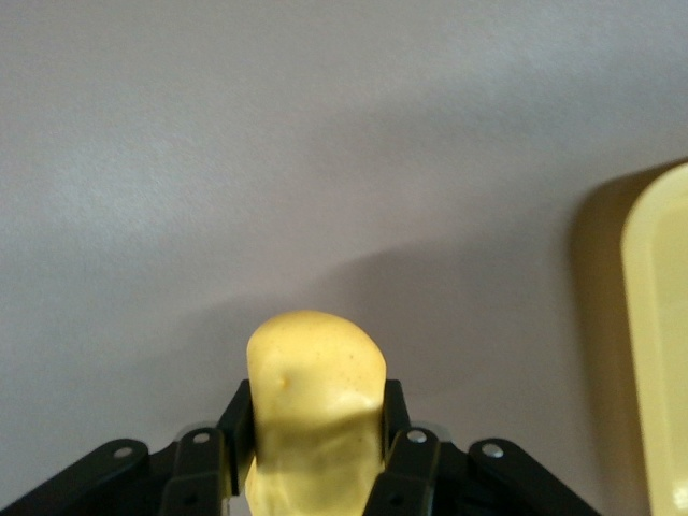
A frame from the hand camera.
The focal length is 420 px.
What's the distance to the point at <190, 161> from the camera position? -> 8.3 inches.
How far is the point at <526, 260> located from the point at <579, 227>? -> 1.3 inches.
What is the depth value of the yellow-orange potato? Don't guess: give "n/a" if it isn't shown. -> 5.5 inches.
